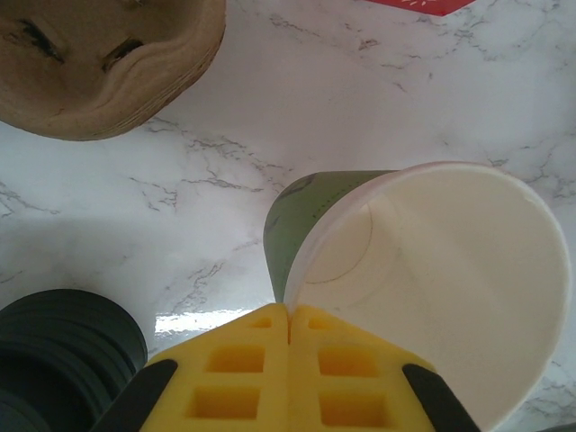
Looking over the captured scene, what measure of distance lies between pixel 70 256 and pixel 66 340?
0.06m

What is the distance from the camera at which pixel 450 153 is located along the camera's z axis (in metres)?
0.24

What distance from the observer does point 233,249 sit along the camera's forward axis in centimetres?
21.7

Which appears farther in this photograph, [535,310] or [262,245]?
[262,245]

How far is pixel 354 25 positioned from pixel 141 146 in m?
0.14

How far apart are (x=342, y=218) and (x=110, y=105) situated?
9.8cm

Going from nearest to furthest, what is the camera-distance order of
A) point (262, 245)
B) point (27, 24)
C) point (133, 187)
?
point (27, 24), point (133, 187), point (262, 245)

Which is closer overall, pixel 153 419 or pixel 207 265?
pixel 153 419

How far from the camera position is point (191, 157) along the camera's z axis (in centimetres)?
20.2

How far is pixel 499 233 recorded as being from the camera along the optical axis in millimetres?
122

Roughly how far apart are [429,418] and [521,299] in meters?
0.09

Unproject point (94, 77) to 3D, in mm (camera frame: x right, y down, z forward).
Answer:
(-89, -63, 161)

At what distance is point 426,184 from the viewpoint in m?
0.13

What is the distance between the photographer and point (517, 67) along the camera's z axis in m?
0.25

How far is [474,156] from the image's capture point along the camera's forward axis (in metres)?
0.25

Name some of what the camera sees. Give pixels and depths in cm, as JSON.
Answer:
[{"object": "lidless green cup", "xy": [432, 271], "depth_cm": 15.2}]

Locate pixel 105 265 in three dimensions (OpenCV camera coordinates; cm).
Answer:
(-10.3, 2.9, 19.9)

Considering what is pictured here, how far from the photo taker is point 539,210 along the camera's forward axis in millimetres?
104
